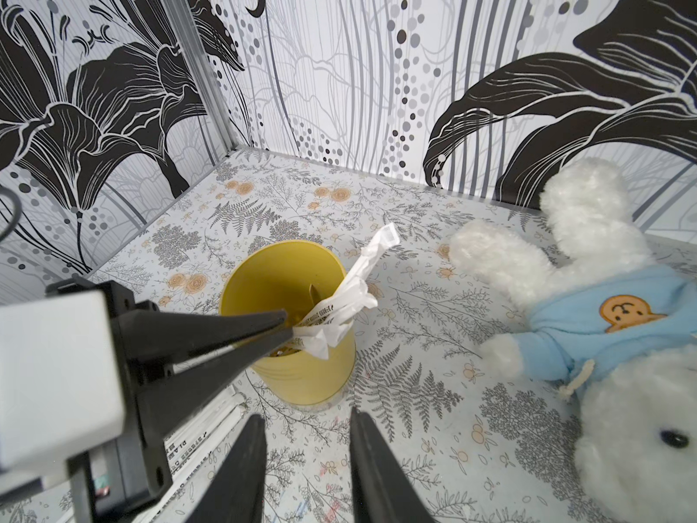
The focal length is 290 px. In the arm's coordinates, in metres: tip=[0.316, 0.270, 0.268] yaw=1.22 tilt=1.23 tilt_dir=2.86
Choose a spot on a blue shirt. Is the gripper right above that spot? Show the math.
Blue shirt: pixel (641, 311)
Where the gripper would land: (360, 516)
Error right in the image ≈ 0.252 m
Error up in the image ≈ 0.115 m
Image right, in the arm's axes = (cos(yaw), sin(yaw)) = (cos(1.22), sin(1.22)) = (0.344, 0.939)
Image up, in the arm's axes = (-sin(yaw), cos(yaw)) = (-0.939, 0.344)
Move = error right × image right + error up × image up = 0.252 × (0.344, 0.939) + 0.115 × (-0.939, 0.344) = (-0.021, 0.276) m
New position = tip + move = (0.316, 0.270) + (-0.021, 0.276) = (0.295, 0.546) m
Length of the move = √((-0.021)² + 0.276²) = 0.277 m
Lined up (within 0.02 m)? 0.277 ≥ 0.02, so no
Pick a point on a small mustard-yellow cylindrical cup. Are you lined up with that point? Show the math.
Small mustard-yellow cylindrical cup: pixel (270, 282)
Where the gripper would land: (360, 516)
Error right in the image ≈ -0.069 m
Error up in the image ≈ 0.173 m
Image right, in the arm's axes = (cos(yaw), sin(yaw)) = (cos(1.22), sin(1.22)) = (0.344, 0.939)
Image up, in the arm's axes = (-sin(yaw), cos(yaw)) = (-0.939, 0.344)
Move = error right × image right + error up × image up = -0.069 × (0.344, 0.939) + 0.173 × (-0.939, 0.344) = (-0.186, -0.005) m
New position = tip + move = (0.316, 0.270) + (-0.186, -0.005) = (0.130, 0.265) m
Length of the move = √((-0.186)² + (-0.005)²) = 0.186 m
Lined up (within 0.02 m)? 0.186 ≥ 0.02, so no
